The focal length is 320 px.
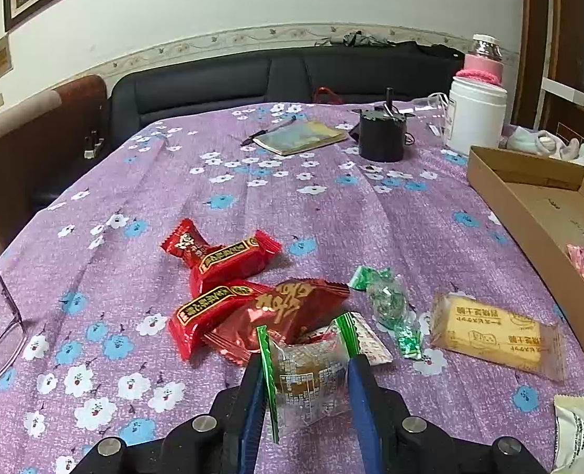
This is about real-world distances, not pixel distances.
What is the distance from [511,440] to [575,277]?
158 millimetres

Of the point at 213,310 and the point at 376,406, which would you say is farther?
the point at 213,310

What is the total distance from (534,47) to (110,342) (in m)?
1.862

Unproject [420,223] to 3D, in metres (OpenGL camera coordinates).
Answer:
(0.107, 0.013, -0.254)

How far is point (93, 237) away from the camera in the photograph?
269 mm

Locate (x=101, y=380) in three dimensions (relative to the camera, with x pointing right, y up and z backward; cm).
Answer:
(-11.2, -7.9, -14.9)

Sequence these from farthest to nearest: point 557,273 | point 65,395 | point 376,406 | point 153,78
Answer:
1. point 153,78
2. point 557,273
3. point 65,395
4. point 376,406

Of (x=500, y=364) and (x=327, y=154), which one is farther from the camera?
(x=327, y=154)

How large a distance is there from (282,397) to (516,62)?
2060 millimetres

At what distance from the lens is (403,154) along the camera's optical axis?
15.24 inches

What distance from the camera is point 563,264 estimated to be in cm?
15.9

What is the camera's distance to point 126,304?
0.198m

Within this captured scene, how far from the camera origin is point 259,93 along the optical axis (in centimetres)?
131.6

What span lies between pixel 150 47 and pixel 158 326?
1757 millimetres

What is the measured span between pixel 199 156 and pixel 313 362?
1.228 ft

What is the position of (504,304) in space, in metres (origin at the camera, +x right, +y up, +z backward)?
(0.143, -0.042, -0.178)

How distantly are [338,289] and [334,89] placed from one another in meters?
1.332

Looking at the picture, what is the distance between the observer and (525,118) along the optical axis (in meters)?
1.240

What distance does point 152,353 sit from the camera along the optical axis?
16.6 centimetres

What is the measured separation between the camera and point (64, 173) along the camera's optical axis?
1127 millimetres

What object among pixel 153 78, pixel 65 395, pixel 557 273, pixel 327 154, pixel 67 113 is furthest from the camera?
pixel 153 78

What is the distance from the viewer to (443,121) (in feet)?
1.360

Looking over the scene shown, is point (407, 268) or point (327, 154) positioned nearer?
point (407, 268)
